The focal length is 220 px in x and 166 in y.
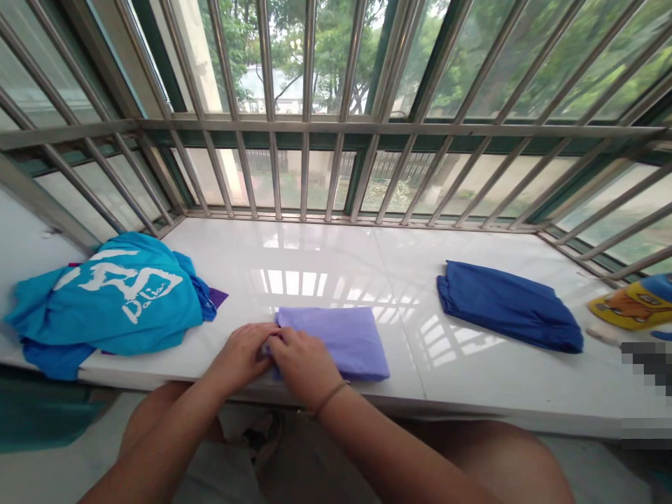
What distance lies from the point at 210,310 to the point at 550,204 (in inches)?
48.52

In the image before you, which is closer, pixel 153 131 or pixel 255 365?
pixel 255 365

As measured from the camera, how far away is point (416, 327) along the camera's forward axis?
1.277 metres

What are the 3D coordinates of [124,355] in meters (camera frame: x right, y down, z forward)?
(-0.434, 0.281, 0.388)

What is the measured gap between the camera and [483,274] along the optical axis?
69.0cm

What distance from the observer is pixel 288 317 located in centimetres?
49.7

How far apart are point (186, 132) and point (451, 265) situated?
96.8cm

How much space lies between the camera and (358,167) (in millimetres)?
774

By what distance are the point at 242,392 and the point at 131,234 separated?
0.705m

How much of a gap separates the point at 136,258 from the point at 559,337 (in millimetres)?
1021

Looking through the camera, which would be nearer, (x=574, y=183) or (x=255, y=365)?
(x=255, y=365)

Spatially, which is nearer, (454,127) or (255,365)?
(255,365)

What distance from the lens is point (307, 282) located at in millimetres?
1321

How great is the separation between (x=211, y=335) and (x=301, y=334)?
23.5 centimetres

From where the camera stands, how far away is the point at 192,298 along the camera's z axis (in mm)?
469

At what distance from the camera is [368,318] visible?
20.79 inches

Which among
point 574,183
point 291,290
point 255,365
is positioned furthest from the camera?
point 291,290

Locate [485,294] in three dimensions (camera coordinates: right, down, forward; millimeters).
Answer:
(375, 143, 642)

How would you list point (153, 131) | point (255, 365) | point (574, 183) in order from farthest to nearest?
point (574, 183)
point (153, 131)
point (255, 365)

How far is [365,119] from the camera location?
593 millimetres

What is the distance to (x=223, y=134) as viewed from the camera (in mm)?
619

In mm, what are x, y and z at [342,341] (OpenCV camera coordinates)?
(8, 231, 445)

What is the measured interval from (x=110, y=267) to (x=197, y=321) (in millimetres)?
274
